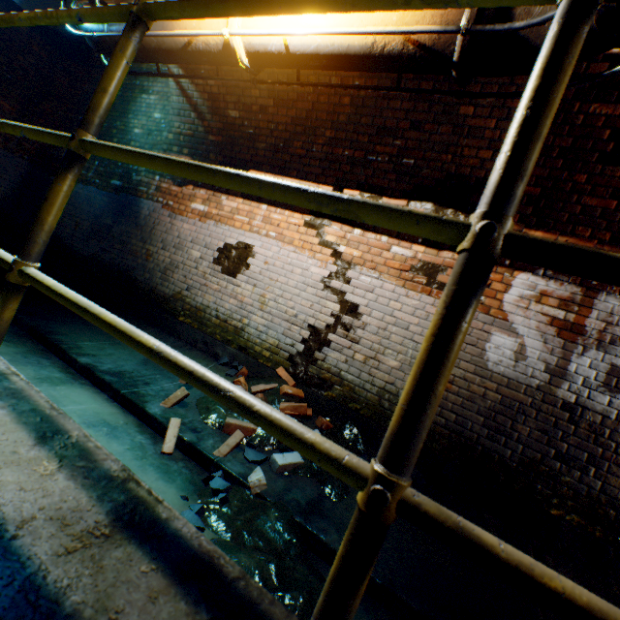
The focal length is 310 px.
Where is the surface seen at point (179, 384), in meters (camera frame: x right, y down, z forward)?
(-1.54, 0.87, 3.66)

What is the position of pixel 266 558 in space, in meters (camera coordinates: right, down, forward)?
(-0.25, 1.46, 1.82)

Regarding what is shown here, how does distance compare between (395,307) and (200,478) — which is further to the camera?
(395,307)

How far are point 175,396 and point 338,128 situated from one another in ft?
12.3

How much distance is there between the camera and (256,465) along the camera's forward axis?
2689 mm

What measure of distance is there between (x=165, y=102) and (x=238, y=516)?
708 centimetres

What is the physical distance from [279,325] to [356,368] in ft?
3.88

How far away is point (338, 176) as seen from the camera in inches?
162

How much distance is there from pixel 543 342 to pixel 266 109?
4.50 metres

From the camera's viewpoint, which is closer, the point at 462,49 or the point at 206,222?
the point at 462,49

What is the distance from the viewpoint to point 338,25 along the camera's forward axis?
2422 millimetres

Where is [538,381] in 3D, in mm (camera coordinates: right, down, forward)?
(2264, 707, 3076)

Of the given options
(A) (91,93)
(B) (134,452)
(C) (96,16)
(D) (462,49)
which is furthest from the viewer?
(A) (91,93)

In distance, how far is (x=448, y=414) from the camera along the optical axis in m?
3.30

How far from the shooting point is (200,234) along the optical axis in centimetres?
501

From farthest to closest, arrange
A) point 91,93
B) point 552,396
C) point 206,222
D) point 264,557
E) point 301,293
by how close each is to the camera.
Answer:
point 91,93 > point 206,222 > point 301,293 > point 552,396 > point 264,557

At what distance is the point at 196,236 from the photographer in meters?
5.04

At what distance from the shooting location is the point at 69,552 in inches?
18.5

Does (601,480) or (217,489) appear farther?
(601,480)

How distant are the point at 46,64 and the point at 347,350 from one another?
9361 mm

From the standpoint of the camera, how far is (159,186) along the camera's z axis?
5.54 meters

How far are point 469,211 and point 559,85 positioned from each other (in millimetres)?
3299

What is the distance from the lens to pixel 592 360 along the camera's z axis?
9.68 ft
